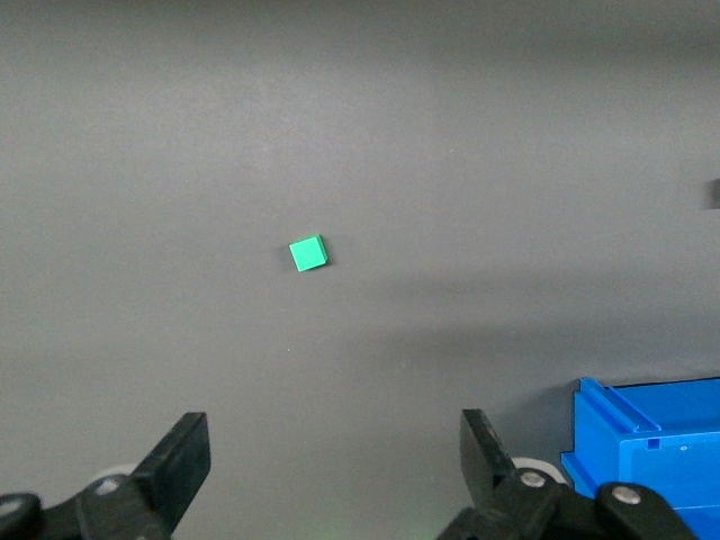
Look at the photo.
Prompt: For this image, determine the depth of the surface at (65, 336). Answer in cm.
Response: 60 centimetres

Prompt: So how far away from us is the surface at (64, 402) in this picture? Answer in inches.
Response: 24 inches

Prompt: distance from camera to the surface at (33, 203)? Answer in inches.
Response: 22 inches

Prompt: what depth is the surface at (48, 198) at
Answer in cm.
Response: 56 centimetres

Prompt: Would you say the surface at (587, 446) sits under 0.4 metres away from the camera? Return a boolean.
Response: false

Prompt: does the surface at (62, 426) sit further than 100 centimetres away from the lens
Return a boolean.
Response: false

